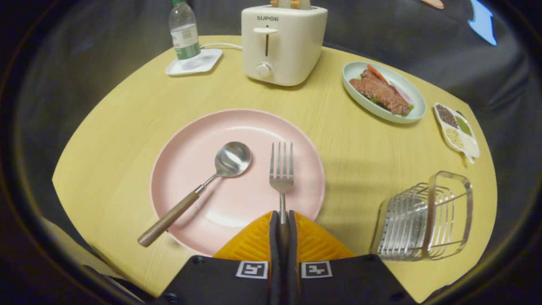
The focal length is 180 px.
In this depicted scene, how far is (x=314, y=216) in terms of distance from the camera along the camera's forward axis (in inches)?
6.89

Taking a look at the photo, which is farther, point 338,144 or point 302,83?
point 302,83

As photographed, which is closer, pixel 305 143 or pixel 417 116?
pixel 305 143

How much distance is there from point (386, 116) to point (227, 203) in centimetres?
29.6

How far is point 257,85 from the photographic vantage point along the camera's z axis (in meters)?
0.34

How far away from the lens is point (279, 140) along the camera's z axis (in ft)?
0.83

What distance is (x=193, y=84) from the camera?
349 millimetres

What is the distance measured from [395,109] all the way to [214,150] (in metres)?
0.30

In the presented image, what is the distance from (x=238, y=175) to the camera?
0.758 feet

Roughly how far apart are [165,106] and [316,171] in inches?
12.64

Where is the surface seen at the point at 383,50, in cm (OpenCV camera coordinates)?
(38.5, -40.8, 43.6)

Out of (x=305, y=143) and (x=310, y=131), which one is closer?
(x=305, y=143)

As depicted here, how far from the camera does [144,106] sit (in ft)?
1.05

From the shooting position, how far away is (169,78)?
1.215 ft

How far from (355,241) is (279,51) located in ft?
1.12

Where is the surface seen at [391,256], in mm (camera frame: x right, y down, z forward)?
(124, 132, 127)

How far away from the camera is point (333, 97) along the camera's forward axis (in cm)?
31.7
